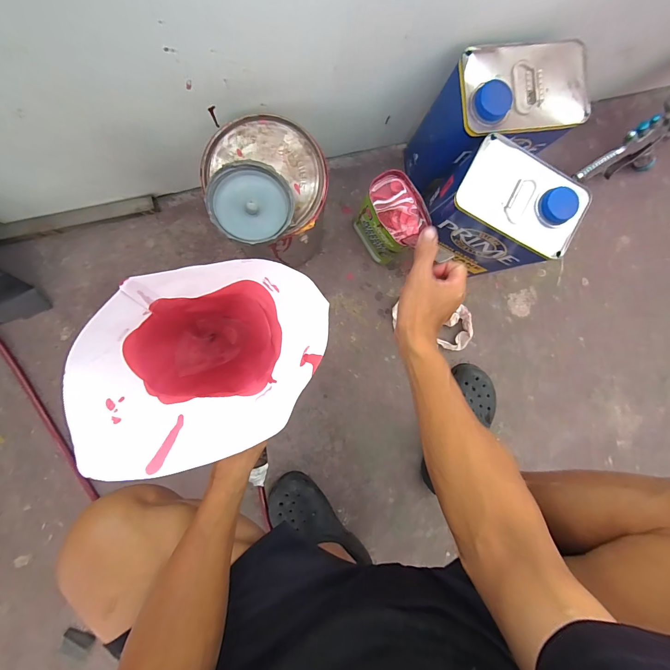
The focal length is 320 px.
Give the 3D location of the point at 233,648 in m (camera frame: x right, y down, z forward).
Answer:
(-0.112, 0.344, 0.355)

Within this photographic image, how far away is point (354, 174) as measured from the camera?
0.643 meters

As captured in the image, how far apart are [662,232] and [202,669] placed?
3.526ft

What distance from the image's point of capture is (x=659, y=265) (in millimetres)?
701

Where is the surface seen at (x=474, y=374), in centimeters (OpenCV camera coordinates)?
(27.8, 8.0, 64.6)

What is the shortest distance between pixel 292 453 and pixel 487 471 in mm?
453

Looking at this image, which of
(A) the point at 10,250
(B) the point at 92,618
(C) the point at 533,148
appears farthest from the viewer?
(A) the point at 10,250

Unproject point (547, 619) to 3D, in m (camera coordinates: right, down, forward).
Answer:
(0.144, 0.192, 0.219)

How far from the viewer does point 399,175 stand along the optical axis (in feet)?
1.538

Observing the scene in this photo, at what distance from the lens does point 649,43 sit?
52.4 centimetres

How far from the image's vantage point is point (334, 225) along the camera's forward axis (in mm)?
647

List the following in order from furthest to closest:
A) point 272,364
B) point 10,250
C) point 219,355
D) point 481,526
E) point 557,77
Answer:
point 10,250 > point 557,77 > point 481,526 > point 219,355 > point 272,364

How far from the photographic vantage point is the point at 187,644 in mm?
300

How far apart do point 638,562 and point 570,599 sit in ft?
0.449

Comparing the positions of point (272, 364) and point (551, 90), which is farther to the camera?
point (551, 90)

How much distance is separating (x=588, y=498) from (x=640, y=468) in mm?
563

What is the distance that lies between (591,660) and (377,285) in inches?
21.70

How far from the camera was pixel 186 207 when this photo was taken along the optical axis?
2.007 ft

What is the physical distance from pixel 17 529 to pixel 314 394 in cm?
61.4

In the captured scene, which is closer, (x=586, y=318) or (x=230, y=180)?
(x=230, y=180)

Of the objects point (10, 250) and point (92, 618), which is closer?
point (92, 618)

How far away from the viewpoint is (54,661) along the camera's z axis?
0.642 m

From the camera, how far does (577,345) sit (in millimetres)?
698
